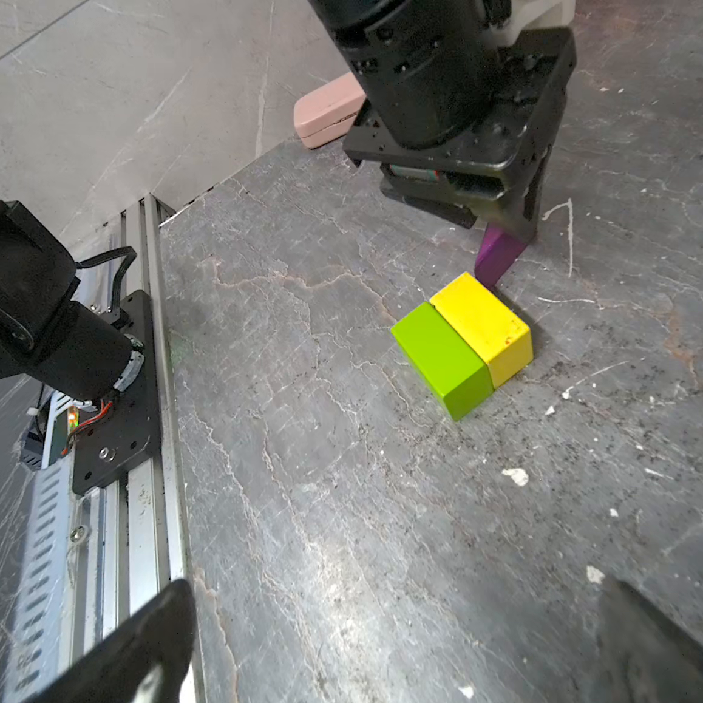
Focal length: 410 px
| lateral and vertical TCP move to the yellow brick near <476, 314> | 1.5 in to the right, then 0.3 in up. |
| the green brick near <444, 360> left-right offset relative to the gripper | 0.8 in to the right. |
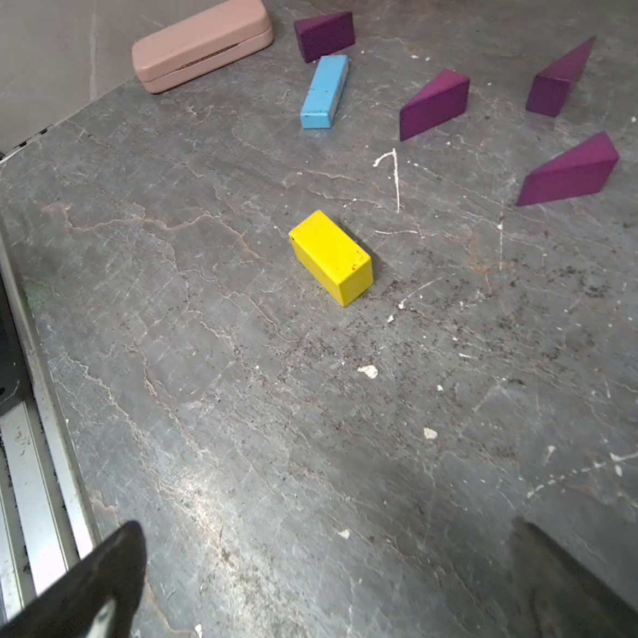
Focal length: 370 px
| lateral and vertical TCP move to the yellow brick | 0.0 in to the left, then 0.6 in up. |
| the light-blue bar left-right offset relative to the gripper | 0.3 in to the left. |
